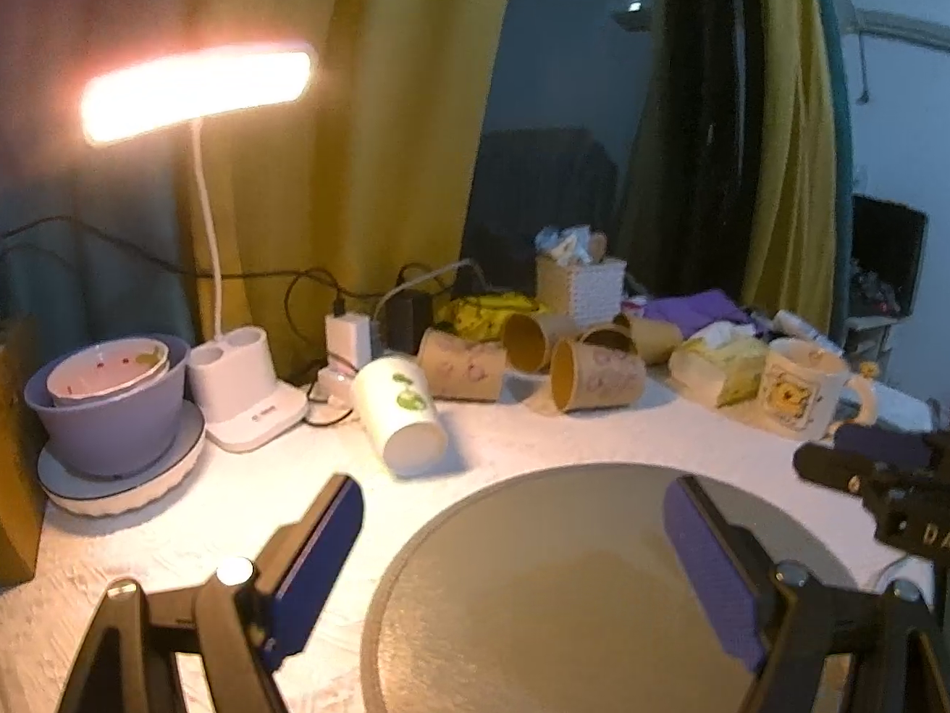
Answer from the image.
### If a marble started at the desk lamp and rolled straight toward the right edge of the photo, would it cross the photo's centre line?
Yes

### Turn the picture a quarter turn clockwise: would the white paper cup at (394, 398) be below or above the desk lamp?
Below

